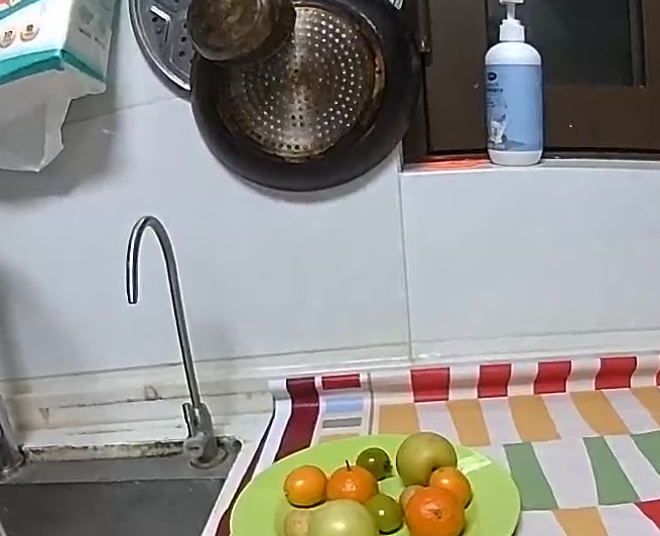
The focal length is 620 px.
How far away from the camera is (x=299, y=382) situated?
26.24 inches

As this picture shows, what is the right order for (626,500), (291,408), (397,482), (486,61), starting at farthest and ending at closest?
(291,408) → (486,61) → (397,482) → (626,500)

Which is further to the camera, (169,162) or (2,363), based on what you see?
(2,363)

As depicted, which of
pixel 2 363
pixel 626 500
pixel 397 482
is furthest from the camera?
pixel 2 363

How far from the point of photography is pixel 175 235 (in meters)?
0.674

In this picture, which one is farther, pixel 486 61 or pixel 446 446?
pixel 486 61

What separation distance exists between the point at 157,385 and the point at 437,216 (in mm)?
371

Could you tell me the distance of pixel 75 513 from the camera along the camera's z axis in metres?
0.582

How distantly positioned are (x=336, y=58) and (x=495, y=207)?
0.224 metres

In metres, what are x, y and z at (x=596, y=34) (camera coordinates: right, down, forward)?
(0.298, -0.292, 0.654)

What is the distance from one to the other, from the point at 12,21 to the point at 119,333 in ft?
1.240

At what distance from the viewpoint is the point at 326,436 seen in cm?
60.4

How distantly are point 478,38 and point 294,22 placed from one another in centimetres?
22.1

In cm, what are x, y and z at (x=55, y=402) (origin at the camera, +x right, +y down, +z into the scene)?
(-35.2, 15.2, 72.1)

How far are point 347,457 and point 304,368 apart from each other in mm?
173

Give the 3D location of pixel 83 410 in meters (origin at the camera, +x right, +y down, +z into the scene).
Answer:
(-0.310, 0.161, 0.712)

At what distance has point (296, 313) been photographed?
0.678 metres

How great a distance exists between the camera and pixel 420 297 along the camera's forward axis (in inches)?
25.98

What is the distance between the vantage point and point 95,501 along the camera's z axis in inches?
22.69

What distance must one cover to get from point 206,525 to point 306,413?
19.0cm

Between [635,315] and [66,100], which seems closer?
[66,100]

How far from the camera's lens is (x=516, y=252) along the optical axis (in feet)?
2.096

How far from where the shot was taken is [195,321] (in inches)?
27.26
